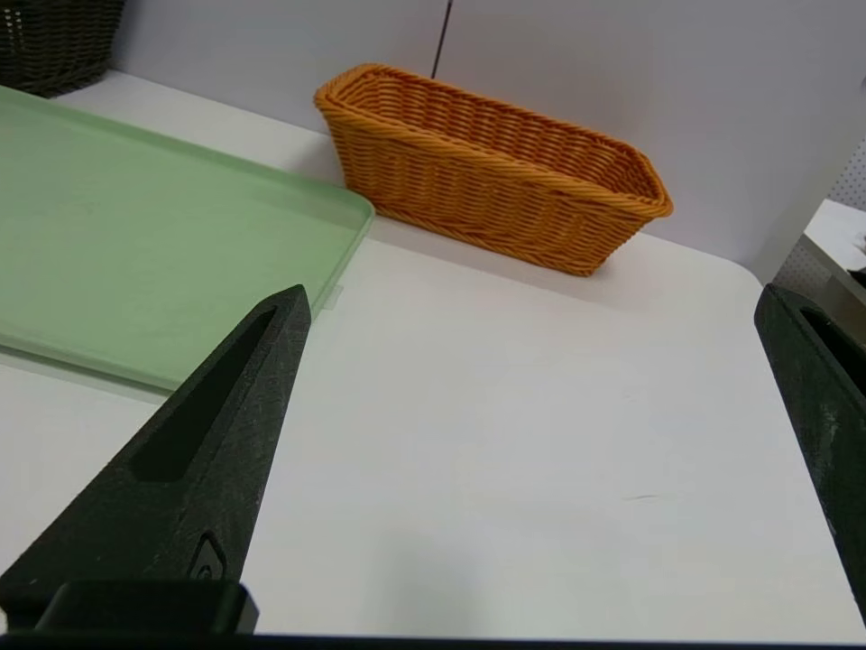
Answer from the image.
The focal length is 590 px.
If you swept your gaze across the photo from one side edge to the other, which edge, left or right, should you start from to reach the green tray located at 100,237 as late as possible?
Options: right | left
right
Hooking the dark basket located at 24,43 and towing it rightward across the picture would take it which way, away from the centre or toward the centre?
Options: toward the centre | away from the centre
toward the centre
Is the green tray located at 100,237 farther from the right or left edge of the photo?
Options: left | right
right
